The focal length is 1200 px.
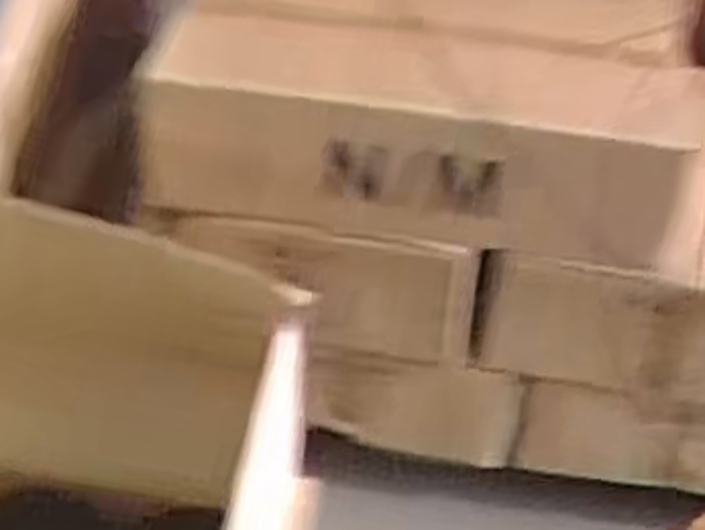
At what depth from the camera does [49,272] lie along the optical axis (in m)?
1.04

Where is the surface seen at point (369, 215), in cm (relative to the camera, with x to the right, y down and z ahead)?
(2.2, -6.3, 151.0)

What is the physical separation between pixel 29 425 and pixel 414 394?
622mm

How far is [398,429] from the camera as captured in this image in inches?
66.59

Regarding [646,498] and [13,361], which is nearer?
[13,361]

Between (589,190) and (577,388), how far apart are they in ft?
0.97

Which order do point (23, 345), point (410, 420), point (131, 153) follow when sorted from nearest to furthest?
point (23, 345) → point (131, 153) → point (410, 420)

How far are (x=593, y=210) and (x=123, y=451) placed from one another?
683 millimetres

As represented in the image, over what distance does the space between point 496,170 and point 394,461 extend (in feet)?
1.59

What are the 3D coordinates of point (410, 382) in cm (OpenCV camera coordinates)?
(8.0, 16.1, 163.9)

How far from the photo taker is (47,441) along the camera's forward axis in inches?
47.15

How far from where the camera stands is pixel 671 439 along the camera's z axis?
5.610 feet

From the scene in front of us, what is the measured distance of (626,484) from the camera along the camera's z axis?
5.847 feet

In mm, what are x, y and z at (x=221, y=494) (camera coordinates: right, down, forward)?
(-135, 235, 1223)

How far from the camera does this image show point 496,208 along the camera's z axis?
150.7 cm

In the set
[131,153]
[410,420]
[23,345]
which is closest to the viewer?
[23,345]

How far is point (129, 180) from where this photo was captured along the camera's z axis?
147.4 centimetres

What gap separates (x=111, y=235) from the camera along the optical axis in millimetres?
1004

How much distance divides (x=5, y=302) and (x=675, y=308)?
883 millimetres

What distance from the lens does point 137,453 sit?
1.20 meters

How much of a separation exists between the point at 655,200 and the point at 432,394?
1.301 feet

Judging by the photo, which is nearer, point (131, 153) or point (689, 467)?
point (131, 153)

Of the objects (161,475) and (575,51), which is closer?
(161,475)
